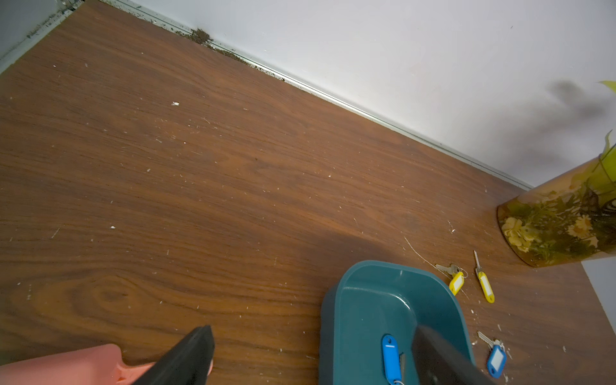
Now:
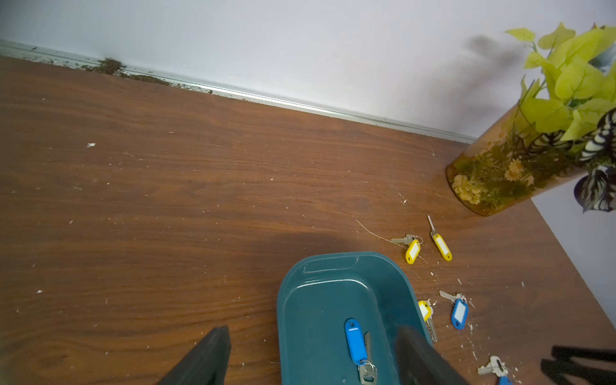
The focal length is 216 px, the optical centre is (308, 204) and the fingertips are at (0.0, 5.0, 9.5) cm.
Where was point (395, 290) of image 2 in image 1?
[442, 317]
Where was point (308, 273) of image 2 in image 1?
[358, 277]
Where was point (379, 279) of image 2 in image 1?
[424, 302]
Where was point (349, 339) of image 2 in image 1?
[385, 355]
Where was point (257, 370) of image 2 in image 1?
[293, 360]
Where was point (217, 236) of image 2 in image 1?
[273, 218]
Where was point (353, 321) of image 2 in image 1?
[390, 337]
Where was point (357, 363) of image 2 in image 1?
[390, 382]
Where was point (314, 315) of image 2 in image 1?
[355, 321]
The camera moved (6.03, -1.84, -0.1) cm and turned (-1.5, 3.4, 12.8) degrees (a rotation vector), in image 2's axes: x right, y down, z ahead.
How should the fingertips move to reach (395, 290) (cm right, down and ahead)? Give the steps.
Match in image 1: (442, 317)
Lens distortion: small
With the camera's turn undone = (442, 317) rotated by (1.5, -3.4, -12.8) degrees = (443, 277)
Shift in x = 443 - 395 = 48 px
Pixels from centre = 443 - 308 = 135 px
Depth = (focal length · move right - pixels from centre · move ahead) / shift = (216 · 6.03 - 135 · (-0.1)) / 48 = (1302.48 - (-13.5)) / 48 = 1315.98 / 48 = 27.4 cm
Right of the camera ≈ 11.1 cm
Down from the camera ≈ 10.2 cm
Offset = (right, down, depth) - fingertips = (11.1, 10.2, 27.4) - (0.0, 5.0, 9.5) = (11.1, 5.2, 17.9) cm
Between the fingers? no
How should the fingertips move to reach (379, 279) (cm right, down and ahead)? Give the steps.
Match in image 1: (424, 302)
Lens distortion: small
With the camera's turn undone = (424, 302) rotated by (1.5, -3.4, -12.8) degrees = (424, 267)
Shift in x = 424 - 379 = 45 px
Pixels from centre = 424 - 308 = 116 px
Depth = (focal length · move right - pixels from centre · move ahead) / shift = (216 · 6.03 - 116 · (-0.1)) / 45 = (1302.48 - (-11.6)) / 45 = 1314.08 / 45 = 29.2 cm
Right of the camera ≈ 9.5 cm
Down from the camera ≈ 9.5 cm
Offset = (right, down, depth) - fingertips = (9.5, 9.5, 29.2) - (0.0, 5.0, 9.5) = (9.5, 4.5, 19.7) cm
Between the fingers? no
